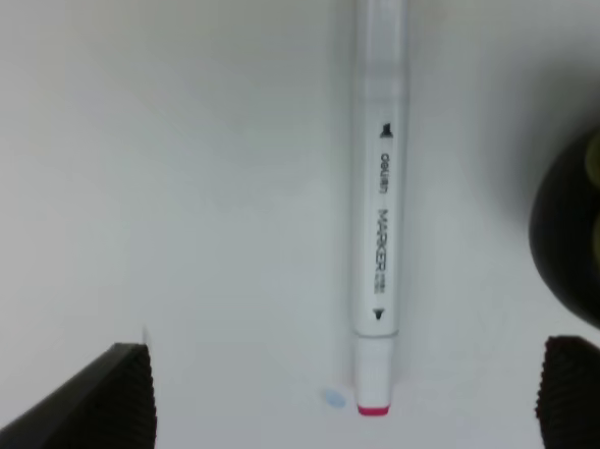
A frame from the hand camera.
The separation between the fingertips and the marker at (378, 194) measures 64 mm.
